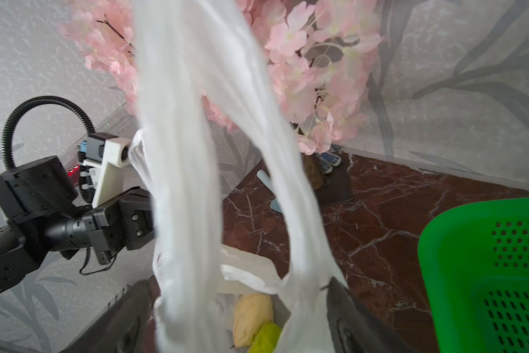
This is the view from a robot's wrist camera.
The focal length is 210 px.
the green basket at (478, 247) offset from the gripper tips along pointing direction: 11.8 cm
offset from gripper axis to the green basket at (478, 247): 27.9 cm to the right, 9.4 cm down
